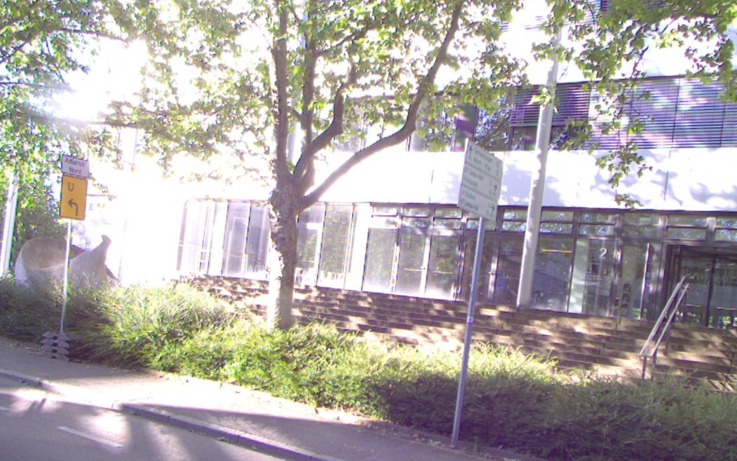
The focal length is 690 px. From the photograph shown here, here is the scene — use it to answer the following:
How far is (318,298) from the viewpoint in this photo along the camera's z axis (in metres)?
20.0

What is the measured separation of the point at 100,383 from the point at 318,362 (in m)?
3.27

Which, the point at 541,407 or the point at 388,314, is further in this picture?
the point at 388,314

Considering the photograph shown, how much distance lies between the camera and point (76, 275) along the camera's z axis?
15.1 meters

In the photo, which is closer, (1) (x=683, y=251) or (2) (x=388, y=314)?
(2) (x=388, y=314)

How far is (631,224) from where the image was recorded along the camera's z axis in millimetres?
22846

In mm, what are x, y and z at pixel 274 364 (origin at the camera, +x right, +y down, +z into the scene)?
(-1413, 1944, 10266)

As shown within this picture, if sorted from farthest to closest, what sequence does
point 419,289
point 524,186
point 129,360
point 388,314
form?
point 419,289, point 524,186, point 388,314, point 129,360

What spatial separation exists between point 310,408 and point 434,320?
8.28 m

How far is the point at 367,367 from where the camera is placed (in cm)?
974

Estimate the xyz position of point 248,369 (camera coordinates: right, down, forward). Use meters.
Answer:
(-1.86, 2.06, 10.55)

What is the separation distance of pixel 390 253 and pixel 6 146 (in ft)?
42.7

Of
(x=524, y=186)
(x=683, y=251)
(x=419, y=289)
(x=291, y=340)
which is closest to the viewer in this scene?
(x=291, y=340)

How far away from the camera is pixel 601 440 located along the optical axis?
7.77 m

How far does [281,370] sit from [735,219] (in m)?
19.1

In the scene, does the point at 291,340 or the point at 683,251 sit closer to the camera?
the point at 291,340

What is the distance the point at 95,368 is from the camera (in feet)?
38.4

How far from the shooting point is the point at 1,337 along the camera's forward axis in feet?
46.2

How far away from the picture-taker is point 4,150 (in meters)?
18.2

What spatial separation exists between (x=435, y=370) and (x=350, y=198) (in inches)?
647

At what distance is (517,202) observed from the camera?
22249 millimetres

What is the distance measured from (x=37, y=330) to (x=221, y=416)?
643cm

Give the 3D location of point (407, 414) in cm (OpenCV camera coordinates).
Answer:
(52, 236, 905)
